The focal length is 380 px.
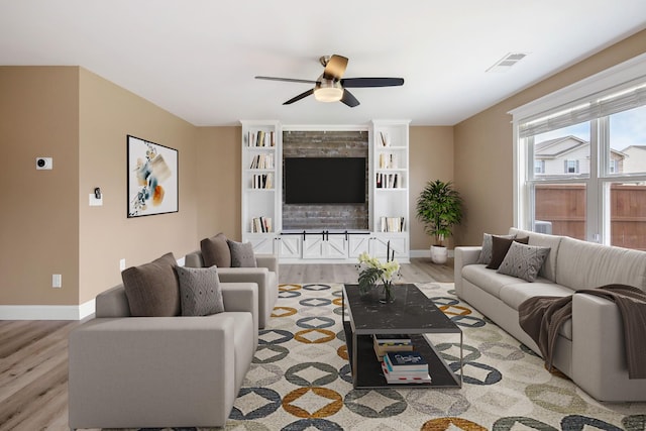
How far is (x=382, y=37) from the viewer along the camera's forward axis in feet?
10.9

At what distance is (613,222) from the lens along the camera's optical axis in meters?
3.69

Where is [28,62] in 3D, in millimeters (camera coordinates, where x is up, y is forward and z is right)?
(1519, 3768, -2913)

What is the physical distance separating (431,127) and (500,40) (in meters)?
4.23

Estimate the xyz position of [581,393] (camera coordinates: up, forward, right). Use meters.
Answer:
(-1.09, 2.34, 1.59)

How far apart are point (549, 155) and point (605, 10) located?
81.7 inches

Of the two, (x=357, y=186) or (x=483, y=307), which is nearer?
(x=483, y=307)

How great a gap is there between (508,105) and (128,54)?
483cm

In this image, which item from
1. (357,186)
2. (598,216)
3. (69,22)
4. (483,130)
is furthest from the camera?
(357,186)

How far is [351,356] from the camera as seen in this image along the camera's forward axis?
2.80 meters

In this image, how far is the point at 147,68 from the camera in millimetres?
4016

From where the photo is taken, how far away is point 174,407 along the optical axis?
1.93 meters

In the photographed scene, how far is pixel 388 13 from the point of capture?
2.88 meters

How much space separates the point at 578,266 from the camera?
3.30m

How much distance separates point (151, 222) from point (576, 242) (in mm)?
5188

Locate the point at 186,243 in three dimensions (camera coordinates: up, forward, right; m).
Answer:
(-0.51, 6.89, -2.48)

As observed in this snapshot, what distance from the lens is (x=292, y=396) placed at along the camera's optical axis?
2.32 metres

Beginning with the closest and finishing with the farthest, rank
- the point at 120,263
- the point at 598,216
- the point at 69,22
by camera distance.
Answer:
the point at 69,22
the point at 598,216
the point at 120,263

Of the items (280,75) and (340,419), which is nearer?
(340,419)

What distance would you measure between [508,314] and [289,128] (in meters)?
5.24

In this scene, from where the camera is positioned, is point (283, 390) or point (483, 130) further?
point (483, 130)

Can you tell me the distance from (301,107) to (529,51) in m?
3.25

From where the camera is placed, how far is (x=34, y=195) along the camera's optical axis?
152 inches
